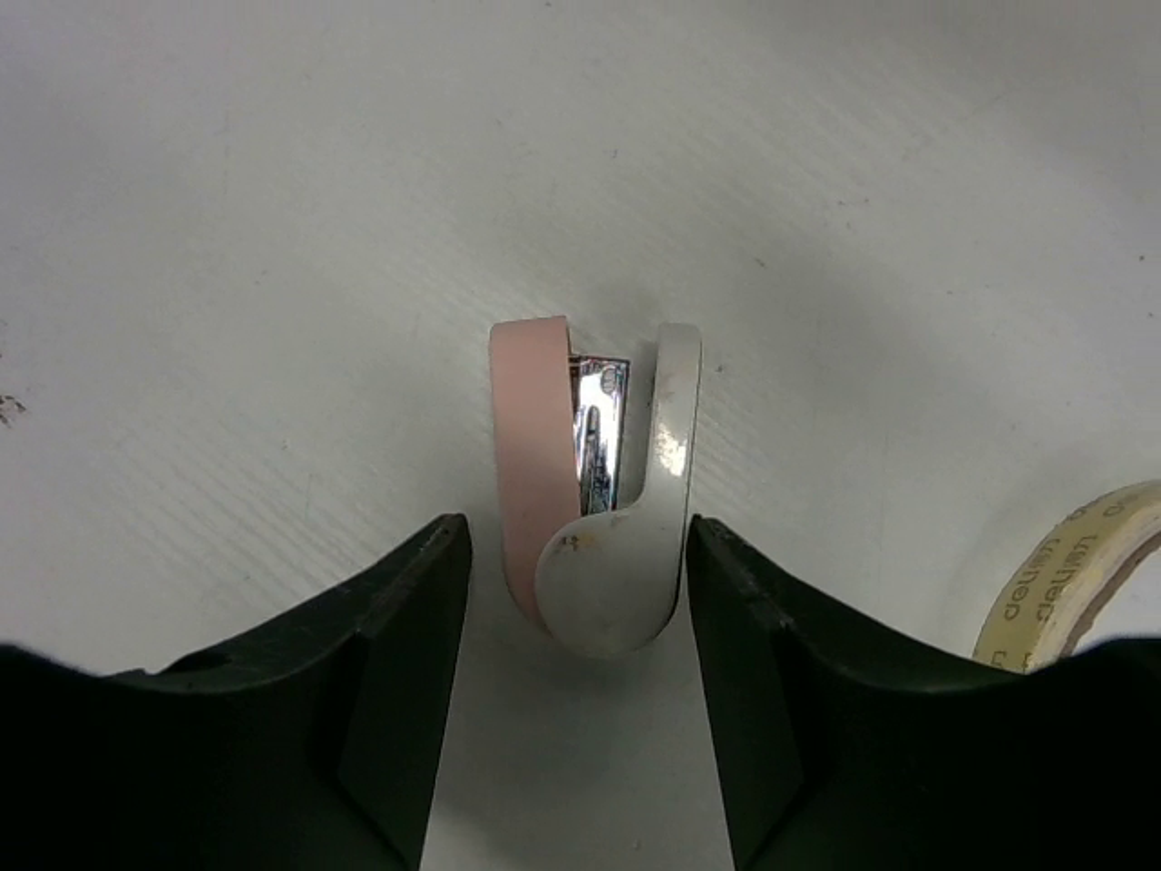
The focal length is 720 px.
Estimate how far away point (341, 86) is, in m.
0.163
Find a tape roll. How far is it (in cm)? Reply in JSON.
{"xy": [1049, 603], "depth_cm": 14.4}
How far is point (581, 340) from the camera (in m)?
0.159
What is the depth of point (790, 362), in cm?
16.1
